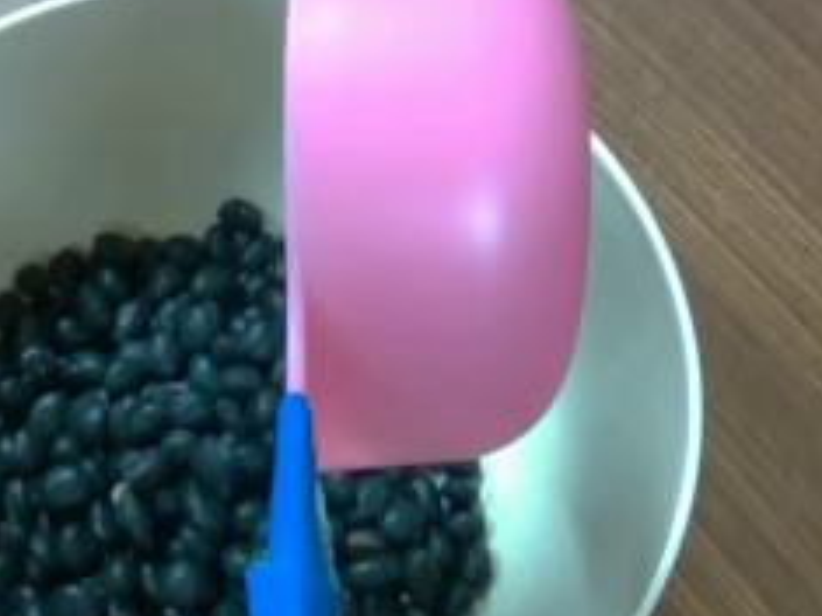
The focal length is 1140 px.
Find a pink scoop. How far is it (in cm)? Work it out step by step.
Position in the image: (435, 92)
Edge pixels: (288, 187), (589, 187)
Apparent span = 589 − 288 = 301 px
Physical span ≈ 3.4 cm
Distance = focal length × physical span / apparent span = 1140 × 3.4 / 301 = 12.9 cm
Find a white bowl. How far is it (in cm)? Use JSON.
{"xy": [85, 120], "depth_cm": 24.4}
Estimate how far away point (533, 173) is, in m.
0.126
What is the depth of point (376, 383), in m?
0.136
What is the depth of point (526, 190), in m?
0.126
